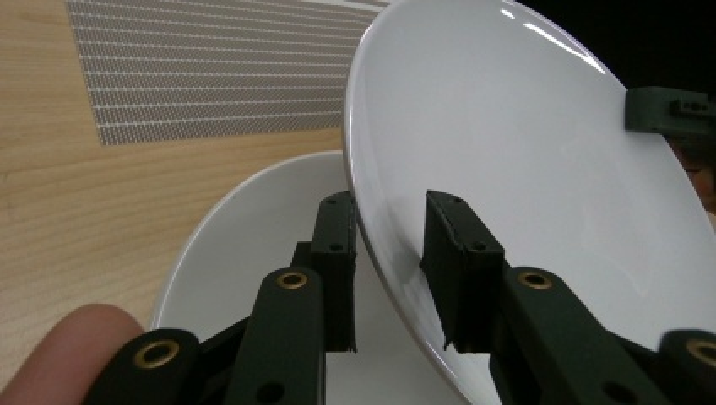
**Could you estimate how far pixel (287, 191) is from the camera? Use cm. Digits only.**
17.8

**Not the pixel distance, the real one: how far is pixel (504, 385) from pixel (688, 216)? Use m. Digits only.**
0.194

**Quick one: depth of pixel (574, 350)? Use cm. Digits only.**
5.1

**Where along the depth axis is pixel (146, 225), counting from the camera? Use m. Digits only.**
0.159

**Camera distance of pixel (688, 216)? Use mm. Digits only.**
191

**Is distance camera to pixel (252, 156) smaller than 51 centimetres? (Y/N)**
Y

